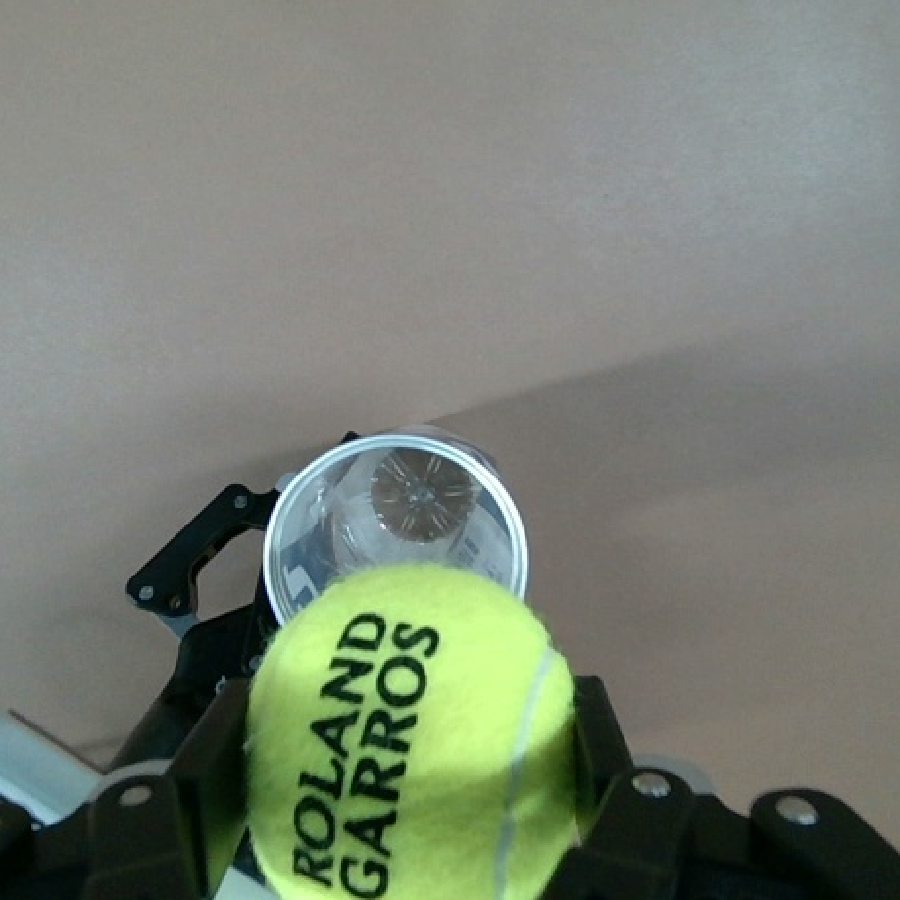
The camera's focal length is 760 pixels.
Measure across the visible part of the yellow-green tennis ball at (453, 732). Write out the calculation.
True span ≈ 5.6 cm
Opposite edges: (248, 732), (571, 732)
Apparent span = 571 − 248 = 323 px
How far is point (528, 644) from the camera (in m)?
0.13
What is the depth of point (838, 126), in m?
0.39
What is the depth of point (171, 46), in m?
0.39
